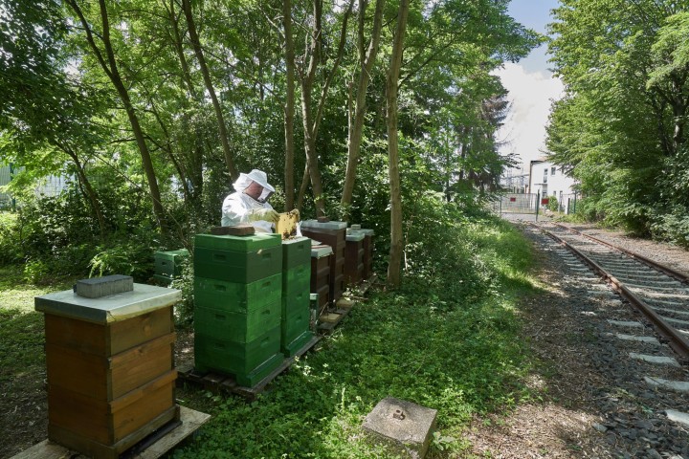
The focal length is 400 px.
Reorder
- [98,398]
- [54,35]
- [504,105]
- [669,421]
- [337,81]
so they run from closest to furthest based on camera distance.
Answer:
[98,398] → [669,421] → [54,35] → [337,81] → [504,105]

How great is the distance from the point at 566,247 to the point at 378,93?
862 cm

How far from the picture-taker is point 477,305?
21.8 ft

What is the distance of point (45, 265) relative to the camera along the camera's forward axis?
8.83 meters

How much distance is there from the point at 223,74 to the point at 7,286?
29.2 ft

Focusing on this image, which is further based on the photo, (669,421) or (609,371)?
(609,371)

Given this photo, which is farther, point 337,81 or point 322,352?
point 337,81

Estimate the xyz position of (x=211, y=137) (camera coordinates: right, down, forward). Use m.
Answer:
(-4.00, -2.76, 11.87)

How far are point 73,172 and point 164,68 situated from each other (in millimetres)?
4063

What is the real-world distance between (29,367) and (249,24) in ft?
38.2

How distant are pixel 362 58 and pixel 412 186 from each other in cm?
305

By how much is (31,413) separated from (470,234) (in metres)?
12.5

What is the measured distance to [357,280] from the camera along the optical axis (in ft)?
23.3

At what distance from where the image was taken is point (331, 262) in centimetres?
594

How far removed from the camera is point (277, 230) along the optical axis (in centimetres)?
477

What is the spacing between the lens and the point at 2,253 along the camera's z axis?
958 cm

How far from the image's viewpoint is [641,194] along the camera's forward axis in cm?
1694

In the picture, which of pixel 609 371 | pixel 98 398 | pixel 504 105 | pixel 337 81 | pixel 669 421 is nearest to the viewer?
pixel 98 398

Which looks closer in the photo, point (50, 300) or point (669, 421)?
point (50, 300)

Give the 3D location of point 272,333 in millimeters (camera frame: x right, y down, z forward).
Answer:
(-730, 1049, 4004)

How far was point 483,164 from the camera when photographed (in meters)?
13.6

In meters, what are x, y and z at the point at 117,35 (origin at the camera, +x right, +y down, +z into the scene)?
(-6.39, -5.45, 11.14)

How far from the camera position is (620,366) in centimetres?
470
